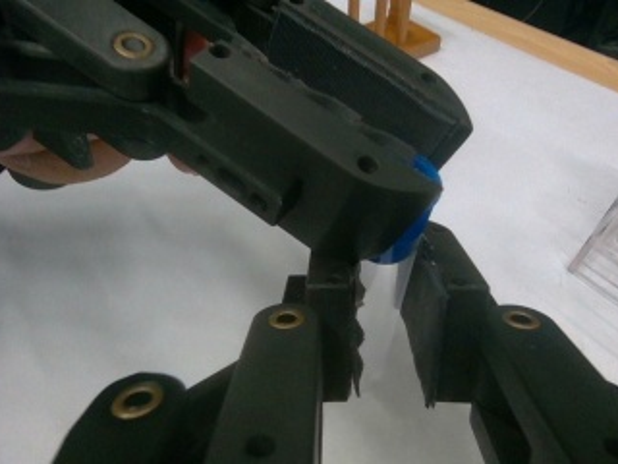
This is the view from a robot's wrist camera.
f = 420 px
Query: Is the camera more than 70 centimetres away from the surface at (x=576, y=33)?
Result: Yes
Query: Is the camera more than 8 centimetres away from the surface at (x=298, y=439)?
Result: No
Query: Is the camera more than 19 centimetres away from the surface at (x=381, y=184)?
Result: No
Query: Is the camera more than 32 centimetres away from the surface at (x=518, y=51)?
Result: Yes
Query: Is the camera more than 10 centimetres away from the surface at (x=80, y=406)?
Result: Yes
